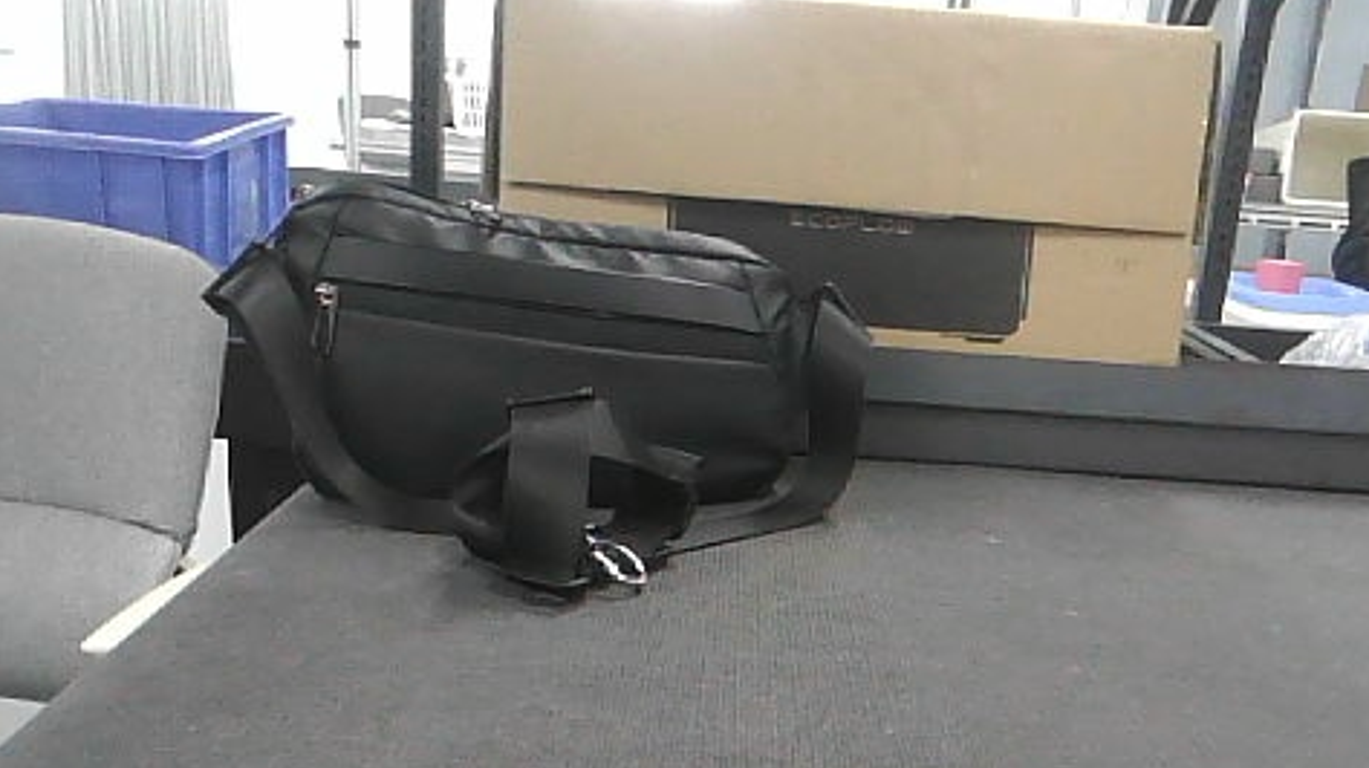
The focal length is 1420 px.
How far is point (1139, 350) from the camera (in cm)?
94.7
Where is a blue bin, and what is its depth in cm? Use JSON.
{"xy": [194, 177], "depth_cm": 144.9}
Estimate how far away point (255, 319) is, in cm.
75.3
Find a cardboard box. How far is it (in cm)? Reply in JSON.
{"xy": [986, 171], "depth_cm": 91.3}
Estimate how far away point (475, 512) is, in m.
0.683
